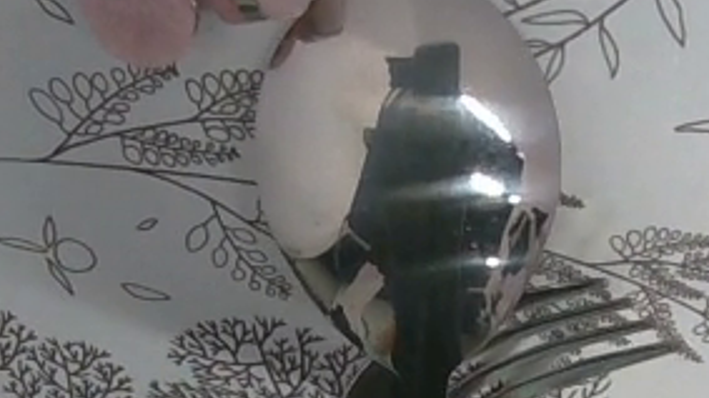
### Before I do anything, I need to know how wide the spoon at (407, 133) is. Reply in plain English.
0.040m or so.

